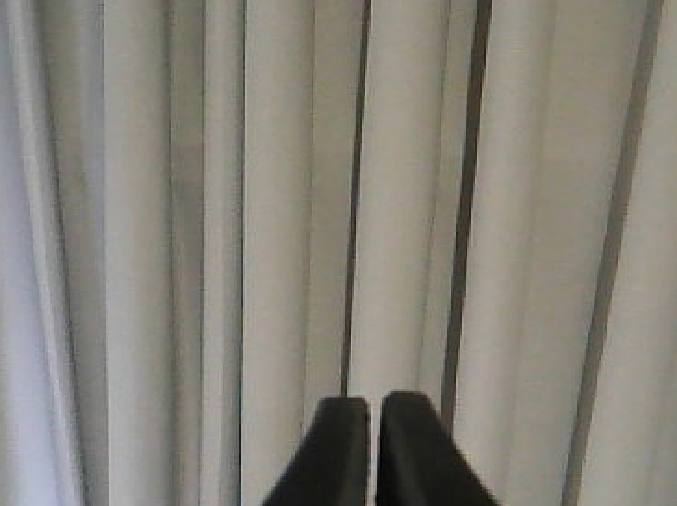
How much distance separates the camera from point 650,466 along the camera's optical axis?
0.97 meters

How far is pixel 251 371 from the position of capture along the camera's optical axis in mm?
921

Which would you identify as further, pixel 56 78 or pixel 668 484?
pixel 668 484

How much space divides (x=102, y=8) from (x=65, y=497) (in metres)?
0.50

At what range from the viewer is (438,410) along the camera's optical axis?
3.282 ft

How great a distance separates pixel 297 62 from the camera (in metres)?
0.85

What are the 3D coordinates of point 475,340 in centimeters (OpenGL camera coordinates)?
(13.6, -8.6, -90.9)

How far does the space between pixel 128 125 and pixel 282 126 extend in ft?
0.47

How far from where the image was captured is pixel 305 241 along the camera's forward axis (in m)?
0.91

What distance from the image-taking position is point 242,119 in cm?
86.4

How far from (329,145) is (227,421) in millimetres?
302

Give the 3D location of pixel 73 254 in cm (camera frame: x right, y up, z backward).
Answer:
(-26.0, -0.1, -92.1)

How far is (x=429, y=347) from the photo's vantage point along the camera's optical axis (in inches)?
38.08

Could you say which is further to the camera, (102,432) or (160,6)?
(102,432)

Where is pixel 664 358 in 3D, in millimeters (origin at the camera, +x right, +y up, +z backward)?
(333, -108, -934)

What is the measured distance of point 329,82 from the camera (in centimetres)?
88.5

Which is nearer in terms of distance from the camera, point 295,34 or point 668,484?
point 295,34

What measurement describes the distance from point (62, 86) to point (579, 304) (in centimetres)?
54.9

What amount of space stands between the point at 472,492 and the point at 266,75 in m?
0.78

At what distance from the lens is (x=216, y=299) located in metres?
0.91

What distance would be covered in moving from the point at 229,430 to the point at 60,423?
0.555 ft
